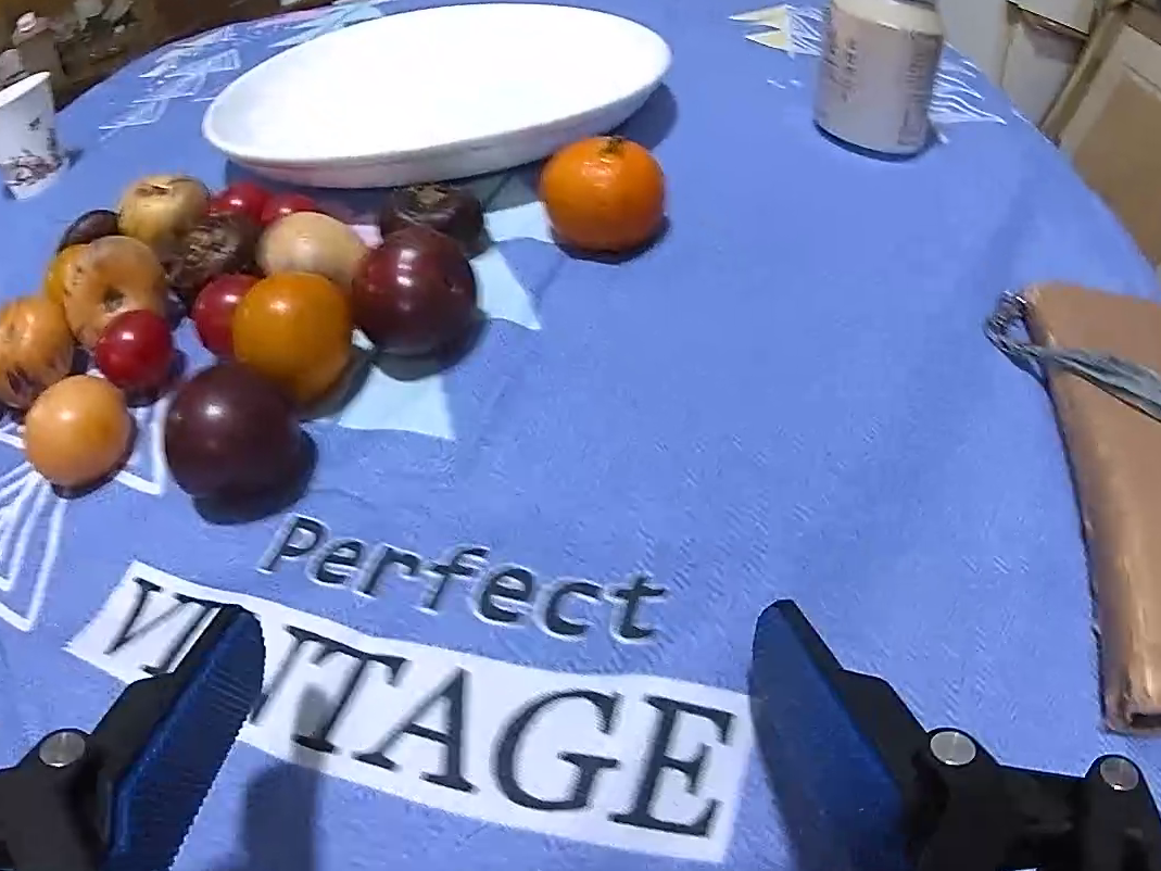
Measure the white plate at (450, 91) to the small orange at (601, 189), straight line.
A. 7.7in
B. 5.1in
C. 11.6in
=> A.
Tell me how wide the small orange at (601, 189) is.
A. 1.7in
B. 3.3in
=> A.
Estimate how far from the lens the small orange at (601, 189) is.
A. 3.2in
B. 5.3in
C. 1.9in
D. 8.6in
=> D.
